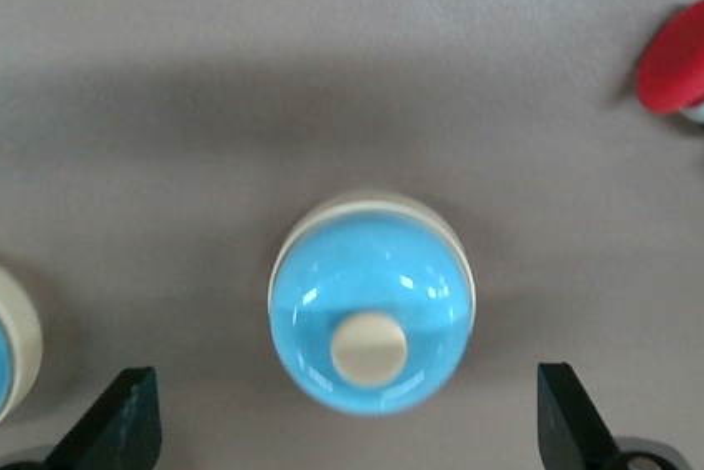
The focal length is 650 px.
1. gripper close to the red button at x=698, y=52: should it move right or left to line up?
Right.
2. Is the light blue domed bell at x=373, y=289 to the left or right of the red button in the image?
Left.
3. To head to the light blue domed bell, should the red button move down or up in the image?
Down.
